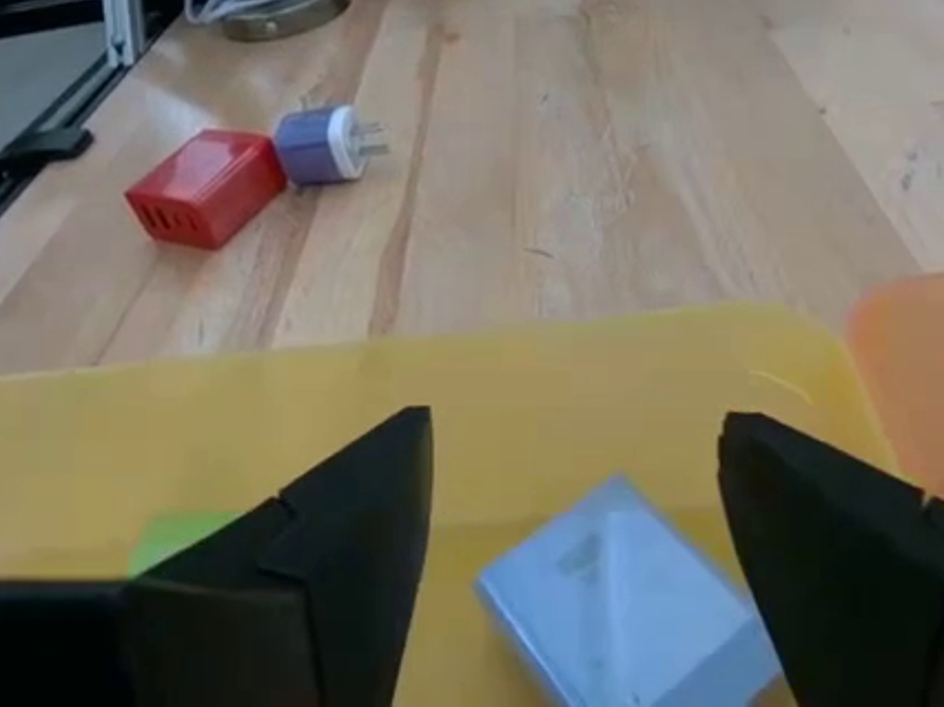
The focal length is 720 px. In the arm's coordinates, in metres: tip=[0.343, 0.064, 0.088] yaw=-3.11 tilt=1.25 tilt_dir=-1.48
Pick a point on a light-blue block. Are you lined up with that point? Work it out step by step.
Light-blue block: at (623, 597)
Spot straight below the gripper: (614, 635)
Error right in the picture: about 0.003 m
Error up in the picture: about 0.008 m
Picture right, in the arm's axes = (cos(yaw), sin(yaw)) = (cos(-3.11), sin(-3.11)) = (-1.000, -0.032)
Picture up, in the arm's axes = (-sin(yaw), cos(yaw)) = (0.032, -1.000)
Move = error right * picture right + error up * picture up = 0.003 * (-1.000, -0.032) + 0.008 * (0.032, -1.000) = (-0.003, -0.008) m
New position = tip + move = (0.343, 0.064) + (-0.003, -0.008) = (0.340, 0.056) m
Distance to move = sqrt((-0.003)^2 + (-0.008)^2) = 0.009 m
Lined up (within 0.02 m)? 0.009 < 0.02, so yes
